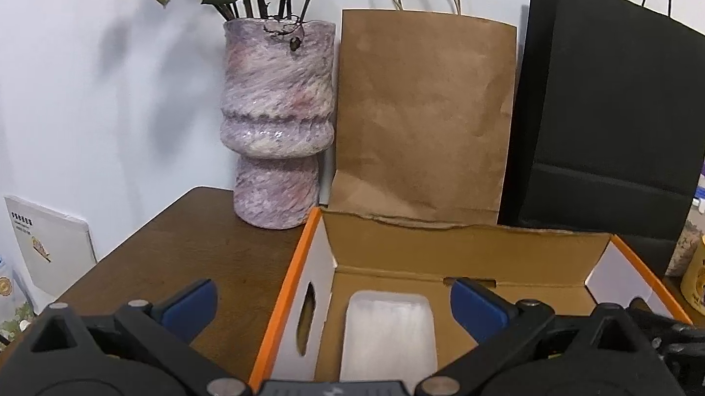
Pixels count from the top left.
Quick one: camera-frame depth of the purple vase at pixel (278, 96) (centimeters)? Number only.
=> 35.3
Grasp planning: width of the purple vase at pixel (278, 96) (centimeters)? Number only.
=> 12.4
